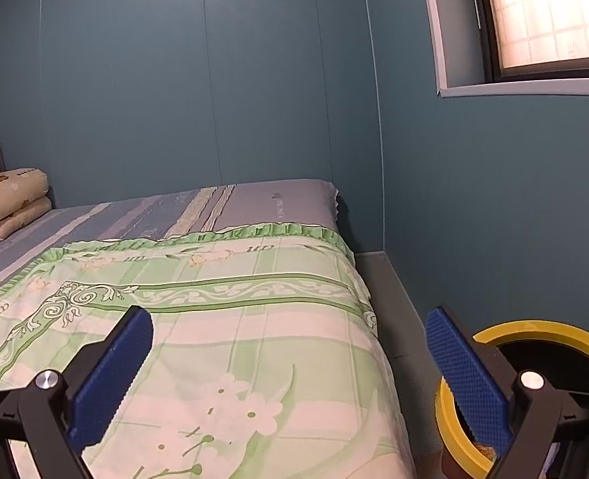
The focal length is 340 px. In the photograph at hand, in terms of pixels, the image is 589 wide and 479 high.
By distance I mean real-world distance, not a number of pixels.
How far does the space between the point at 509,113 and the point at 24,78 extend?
258.4cm

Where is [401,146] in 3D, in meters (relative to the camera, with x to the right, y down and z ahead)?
(0.454, -0.385, 1.350)

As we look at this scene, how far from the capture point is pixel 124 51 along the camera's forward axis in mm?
1518

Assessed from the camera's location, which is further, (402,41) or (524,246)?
(402,41)

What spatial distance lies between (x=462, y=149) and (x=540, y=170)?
334 mm

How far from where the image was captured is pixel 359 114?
163.5 cm

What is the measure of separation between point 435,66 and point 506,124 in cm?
39.6

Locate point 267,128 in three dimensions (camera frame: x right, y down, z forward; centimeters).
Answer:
(-13.8, -57.0, 167.7)

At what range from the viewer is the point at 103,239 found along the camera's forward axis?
45.73 inches

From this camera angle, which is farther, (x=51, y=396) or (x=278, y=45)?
(x=278, y=45)

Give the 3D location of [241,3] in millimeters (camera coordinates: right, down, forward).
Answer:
(-276, -1209, 1432)

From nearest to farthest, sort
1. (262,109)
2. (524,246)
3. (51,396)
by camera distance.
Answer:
(51,396) < (524,246) < (262,109)

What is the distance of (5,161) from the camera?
5.721 feet

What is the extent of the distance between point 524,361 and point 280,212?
3.143 ft

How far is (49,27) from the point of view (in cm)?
142.2

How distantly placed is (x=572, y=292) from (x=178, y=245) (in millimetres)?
899

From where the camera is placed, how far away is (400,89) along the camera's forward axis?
1.229 meters

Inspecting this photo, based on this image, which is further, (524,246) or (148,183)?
(148,183)

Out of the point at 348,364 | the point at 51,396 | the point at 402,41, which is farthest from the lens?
the point at 402,41

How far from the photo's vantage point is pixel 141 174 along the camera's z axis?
1.781 m

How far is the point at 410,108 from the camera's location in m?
1.150

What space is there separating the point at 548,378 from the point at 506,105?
501 mm

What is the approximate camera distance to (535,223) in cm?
50.4
